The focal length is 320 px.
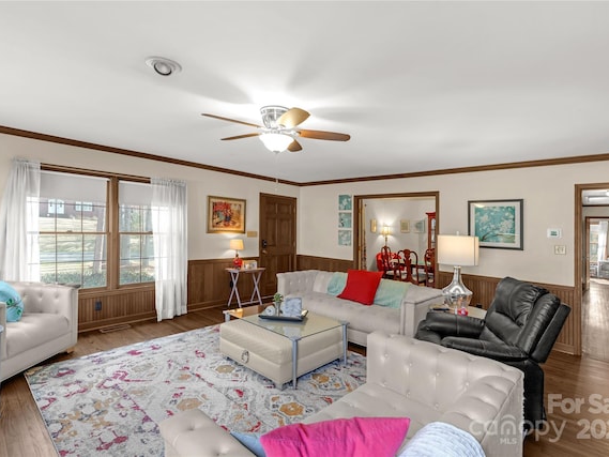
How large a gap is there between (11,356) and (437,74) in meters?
4.11

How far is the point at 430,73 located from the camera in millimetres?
2042

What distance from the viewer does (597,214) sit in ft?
26.2

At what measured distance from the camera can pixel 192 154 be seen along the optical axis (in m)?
4.68

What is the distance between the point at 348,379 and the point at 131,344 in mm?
2645

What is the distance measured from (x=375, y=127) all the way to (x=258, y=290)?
13.2 feet

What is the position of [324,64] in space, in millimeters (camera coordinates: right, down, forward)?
(129, -1014, 1978)

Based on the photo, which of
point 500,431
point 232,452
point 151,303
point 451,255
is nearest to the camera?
point 232,452

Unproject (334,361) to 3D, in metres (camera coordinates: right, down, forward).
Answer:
(0.33, 1.42, 3.42)

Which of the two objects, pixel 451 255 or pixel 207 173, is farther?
pixel 207 173

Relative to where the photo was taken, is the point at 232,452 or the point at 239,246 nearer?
the point at 232,452

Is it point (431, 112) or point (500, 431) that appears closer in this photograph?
point (500, 431)

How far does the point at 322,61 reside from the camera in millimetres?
1944

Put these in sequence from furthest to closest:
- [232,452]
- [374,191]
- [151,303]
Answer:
1. [374,191]
2. [151,303]
3. [232,452]

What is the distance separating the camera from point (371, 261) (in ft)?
27.5

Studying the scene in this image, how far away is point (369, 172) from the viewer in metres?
5.62

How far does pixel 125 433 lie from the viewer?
2281mm

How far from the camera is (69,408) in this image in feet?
8.43

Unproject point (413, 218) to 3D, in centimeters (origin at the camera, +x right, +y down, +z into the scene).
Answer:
(308, -27, 889)

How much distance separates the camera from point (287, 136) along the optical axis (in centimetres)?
269

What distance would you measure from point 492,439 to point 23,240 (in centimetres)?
472

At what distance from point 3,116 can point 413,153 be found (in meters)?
4.46

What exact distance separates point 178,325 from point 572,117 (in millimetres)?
5131
